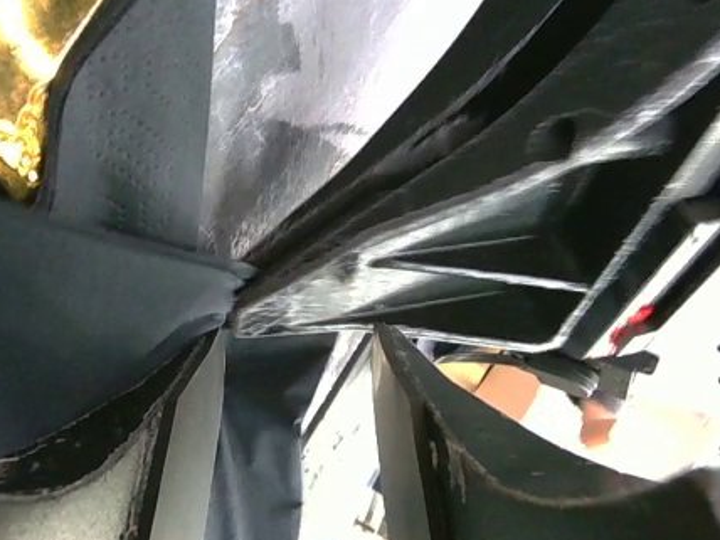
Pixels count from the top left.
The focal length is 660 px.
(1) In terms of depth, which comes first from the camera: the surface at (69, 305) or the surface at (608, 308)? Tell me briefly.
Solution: It's the surface at (69, 305).
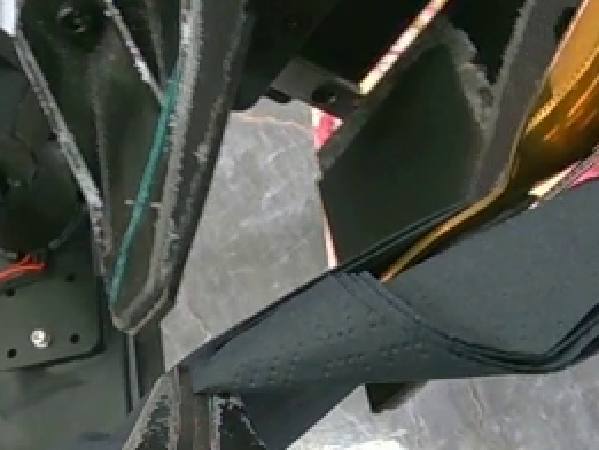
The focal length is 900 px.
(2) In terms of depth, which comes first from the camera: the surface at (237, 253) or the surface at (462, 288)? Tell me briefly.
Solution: It's the surface at (462, 288).
